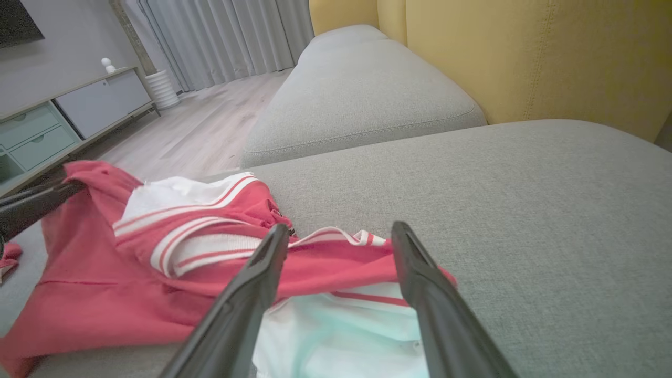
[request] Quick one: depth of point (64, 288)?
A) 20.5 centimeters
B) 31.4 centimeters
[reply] A
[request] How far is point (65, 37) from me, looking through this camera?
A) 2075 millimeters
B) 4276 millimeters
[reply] A
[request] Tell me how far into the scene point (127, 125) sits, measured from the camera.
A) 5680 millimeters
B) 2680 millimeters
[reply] B
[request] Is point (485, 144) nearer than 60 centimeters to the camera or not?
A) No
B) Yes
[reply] B
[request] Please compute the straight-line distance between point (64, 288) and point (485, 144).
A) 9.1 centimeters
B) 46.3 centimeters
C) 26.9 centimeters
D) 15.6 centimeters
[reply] B
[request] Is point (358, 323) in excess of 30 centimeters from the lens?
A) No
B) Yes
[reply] A
